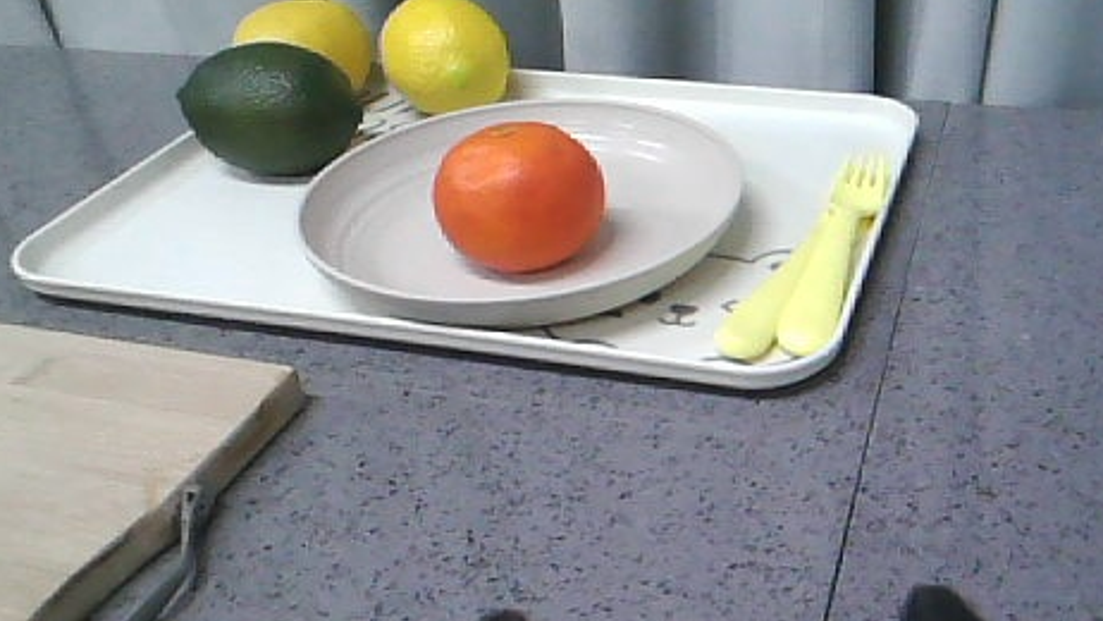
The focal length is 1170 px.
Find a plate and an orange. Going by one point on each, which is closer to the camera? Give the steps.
Plate: at (371, 237), depth ≈ 55.2 cm
Orange: at (519, 197), depth ≈ 47.6 cm
Compare the depths: 47.6 < 55.2
Closer to the camera: orange
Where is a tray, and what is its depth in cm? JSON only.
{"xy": [111, 249], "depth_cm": 55.4}
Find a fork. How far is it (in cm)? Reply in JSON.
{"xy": [812, 311], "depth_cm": 46.6}
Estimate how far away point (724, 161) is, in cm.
56.3
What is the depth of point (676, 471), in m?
0.407
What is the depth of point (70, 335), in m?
0.468
